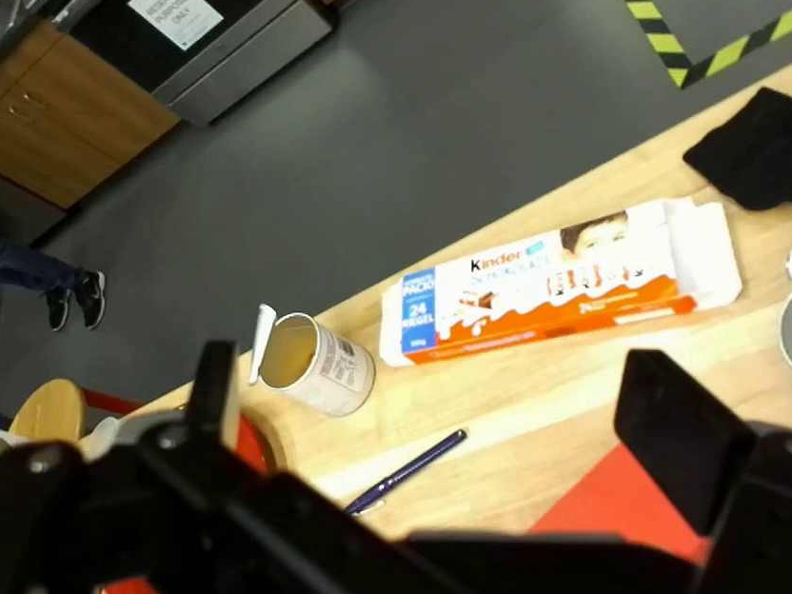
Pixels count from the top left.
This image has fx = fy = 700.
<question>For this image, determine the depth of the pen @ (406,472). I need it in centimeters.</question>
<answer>62.8 cm.</answer>
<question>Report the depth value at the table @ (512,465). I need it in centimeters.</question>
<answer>57.0 cm.</answer>
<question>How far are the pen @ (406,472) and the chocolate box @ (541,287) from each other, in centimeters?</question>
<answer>20.2 cm.</answer>
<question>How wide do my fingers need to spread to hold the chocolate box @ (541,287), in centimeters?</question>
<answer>9.1 cm.</answer>
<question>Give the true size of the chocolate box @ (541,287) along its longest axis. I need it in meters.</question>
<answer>0.304 m.</answer>
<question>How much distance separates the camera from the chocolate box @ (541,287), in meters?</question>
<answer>0.586 m.</answer>
